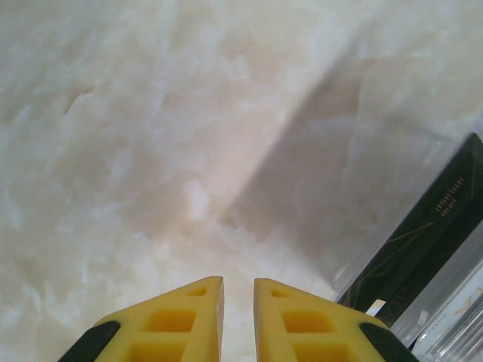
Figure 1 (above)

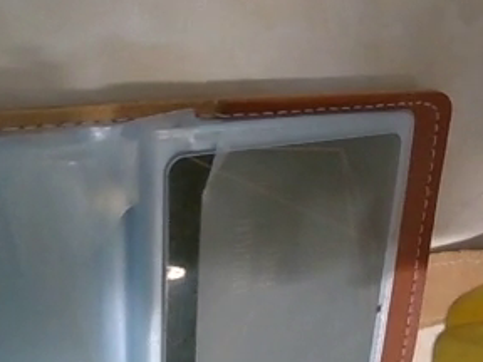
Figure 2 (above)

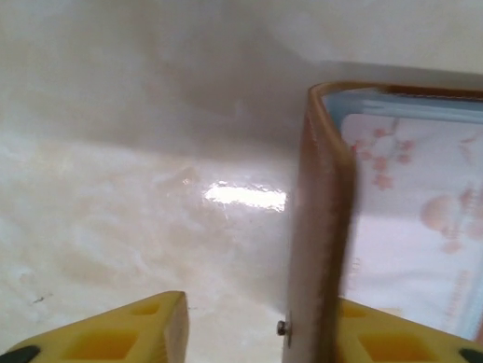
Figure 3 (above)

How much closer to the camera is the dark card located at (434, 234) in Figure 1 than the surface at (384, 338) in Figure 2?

3.6 cm

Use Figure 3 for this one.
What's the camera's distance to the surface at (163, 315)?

7.7 cm

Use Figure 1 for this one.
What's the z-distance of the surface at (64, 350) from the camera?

21.4 cm

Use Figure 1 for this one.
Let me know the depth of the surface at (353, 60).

16.2 cm

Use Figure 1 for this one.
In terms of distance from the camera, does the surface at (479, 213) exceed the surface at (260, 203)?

no

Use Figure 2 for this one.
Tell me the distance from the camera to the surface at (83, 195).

10.3 cm

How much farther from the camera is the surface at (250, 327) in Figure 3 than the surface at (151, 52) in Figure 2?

5.6 cm

